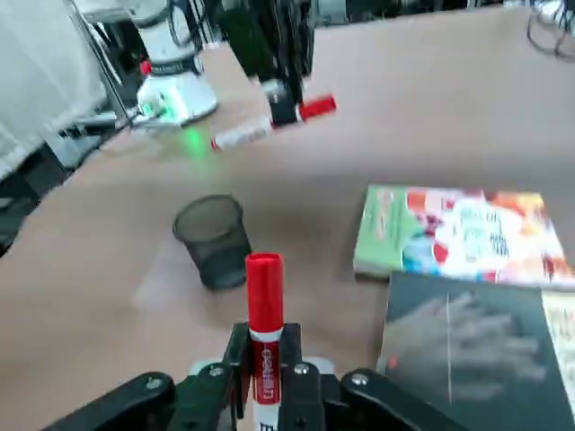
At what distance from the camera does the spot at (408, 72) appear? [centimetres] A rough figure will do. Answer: 91 cm
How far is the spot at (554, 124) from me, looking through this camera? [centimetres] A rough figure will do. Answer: 63 cm
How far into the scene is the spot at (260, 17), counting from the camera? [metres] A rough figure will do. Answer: 0.33 m
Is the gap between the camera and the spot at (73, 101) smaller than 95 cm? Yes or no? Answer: no
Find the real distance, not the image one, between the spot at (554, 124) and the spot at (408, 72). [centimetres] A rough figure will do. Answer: 39 cm
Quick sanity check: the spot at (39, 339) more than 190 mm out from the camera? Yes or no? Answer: yes
